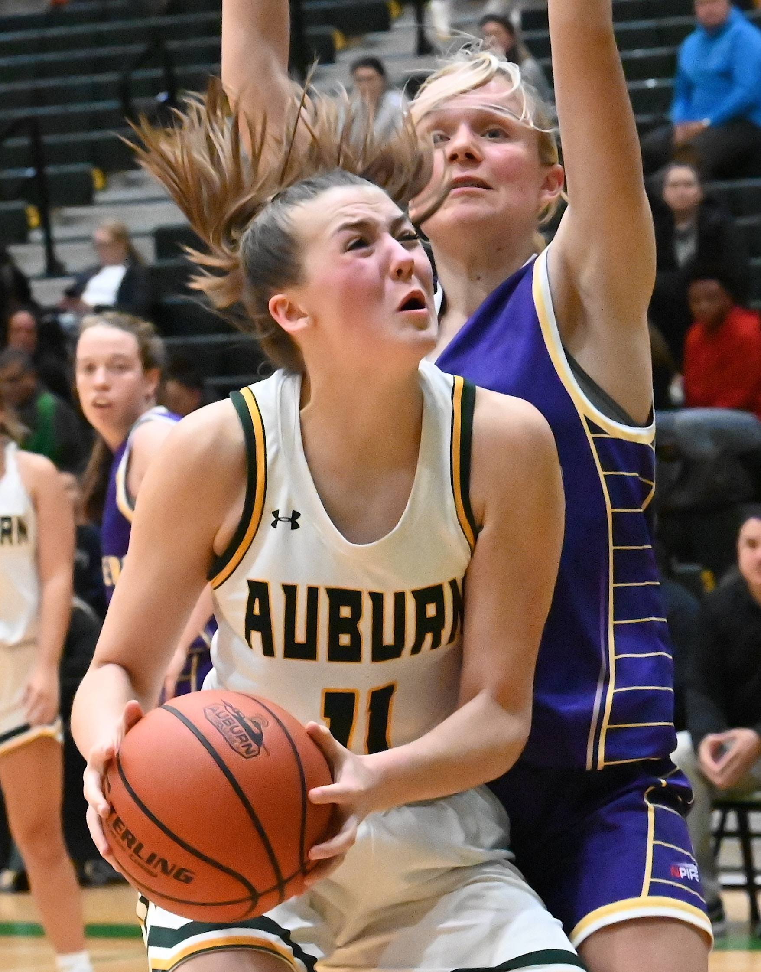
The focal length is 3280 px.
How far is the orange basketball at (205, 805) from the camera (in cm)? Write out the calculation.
Endpoints: (220, 689), (220, 922)
Real span ≈ 29.9 cm
Span in pixels = 922 − 689 = 233 px
Depth = focal length × real span / span in pixels = 3280 × 29.9 / 233 = 420.9 cm
